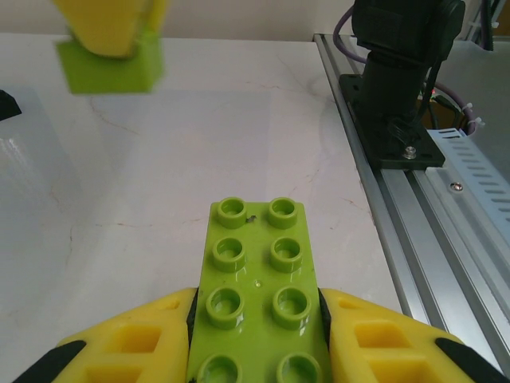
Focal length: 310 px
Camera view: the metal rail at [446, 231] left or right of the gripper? right
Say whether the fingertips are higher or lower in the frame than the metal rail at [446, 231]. lower
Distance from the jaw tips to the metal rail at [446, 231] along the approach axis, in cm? 13.4 cm
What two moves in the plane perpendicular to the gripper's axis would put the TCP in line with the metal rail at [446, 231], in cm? right: 14.4 cm; down: 6.0 cm
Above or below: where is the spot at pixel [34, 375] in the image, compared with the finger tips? below
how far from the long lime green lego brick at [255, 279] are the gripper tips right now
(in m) 0.016 m
